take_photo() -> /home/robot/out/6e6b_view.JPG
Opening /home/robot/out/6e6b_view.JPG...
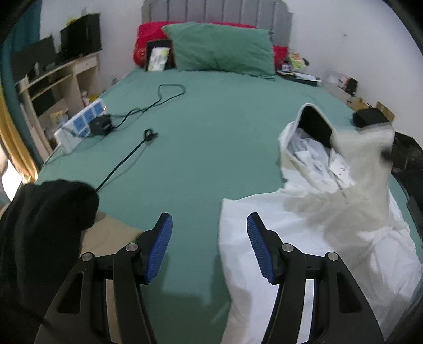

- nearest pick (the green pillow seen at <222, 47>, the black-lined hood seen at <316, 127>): The black-lined hood
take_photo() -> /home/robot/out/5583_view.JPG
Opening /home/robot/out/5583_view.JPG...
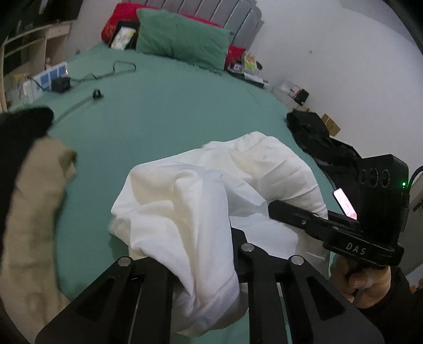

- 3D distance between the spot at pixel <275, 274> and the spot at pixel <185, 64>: 1.089 m
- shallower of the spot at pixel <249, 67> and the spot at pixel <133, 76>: The spot at pixel <133, 76>
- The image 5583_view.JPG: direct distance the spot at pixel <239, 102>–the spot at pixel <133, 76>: 0.454 m
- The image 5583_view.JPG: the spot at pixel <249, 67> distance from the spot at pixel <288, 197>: 1.401 m
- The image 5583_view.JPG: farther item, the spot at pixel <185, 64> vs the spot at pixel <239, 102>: The spot at pixel <185, 64>
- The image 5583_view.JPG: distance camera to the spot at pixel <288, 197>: 0.159 m
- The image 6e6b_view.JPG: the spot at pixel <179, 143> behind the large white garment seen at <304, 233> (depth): 0.138 m
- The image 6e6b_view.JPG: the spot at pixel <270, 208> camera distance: 0.223 m
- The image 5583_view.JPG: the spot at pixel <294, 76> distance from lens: 1.916 m
